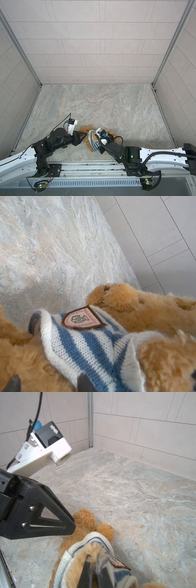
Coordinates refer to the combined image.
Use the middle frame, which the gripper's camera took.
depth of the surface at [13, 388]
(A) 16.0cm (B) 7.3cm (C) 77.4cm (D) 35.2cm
(B)
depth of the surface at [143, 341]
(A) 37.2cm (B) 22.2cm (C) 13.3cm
(C)
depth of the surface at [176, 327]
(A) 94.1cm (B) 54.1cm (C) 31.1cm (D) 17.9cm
(D)
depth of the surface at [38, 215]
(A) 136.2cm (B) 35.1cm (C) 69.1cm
(B)
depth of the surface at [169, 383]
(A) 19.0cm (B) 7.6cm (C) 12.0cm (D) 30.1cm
(C)
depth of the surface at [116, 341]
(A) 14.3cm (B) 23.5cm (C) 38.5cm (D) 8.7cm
(A)
